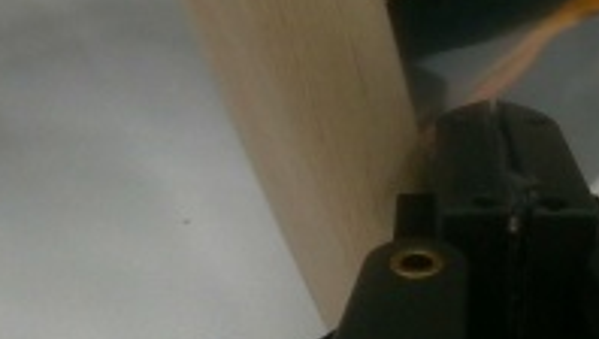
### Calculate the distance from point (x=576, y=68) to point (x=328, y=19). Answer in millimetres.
79

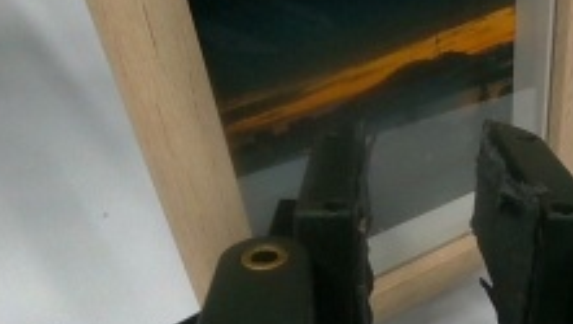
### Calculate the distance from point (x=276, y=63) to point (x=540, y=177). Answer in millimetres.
46

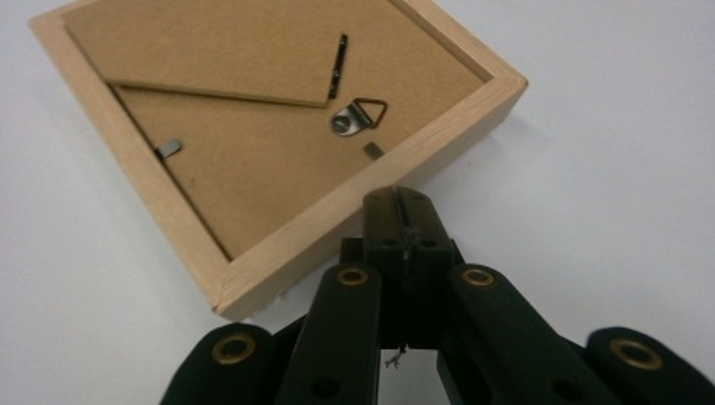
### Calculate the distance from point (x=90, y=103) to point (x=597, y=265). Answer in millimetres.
221

